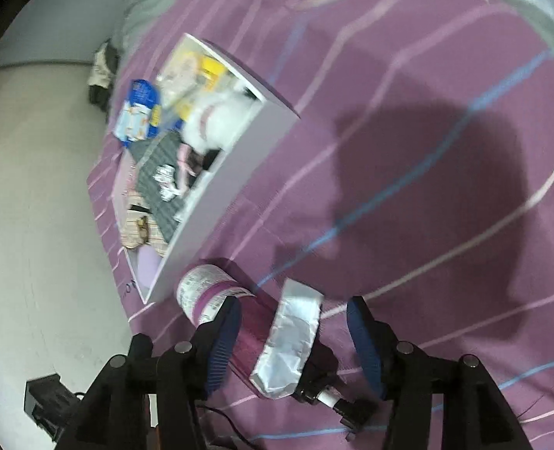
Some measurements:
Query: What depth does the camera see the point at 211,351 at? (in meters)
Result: That's 0.075 m.
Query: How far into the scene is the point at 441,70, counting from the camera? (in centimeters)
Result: Maybe 7.4 cm.
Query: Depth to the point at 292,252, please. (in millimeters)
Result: 159 mm from the camera.
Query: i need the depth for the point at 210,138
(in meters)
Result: It's about 0.155 m away.
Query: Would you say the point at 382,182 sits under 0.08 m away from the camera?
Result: no
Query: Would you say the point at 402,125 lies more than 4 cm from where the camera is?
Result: yes
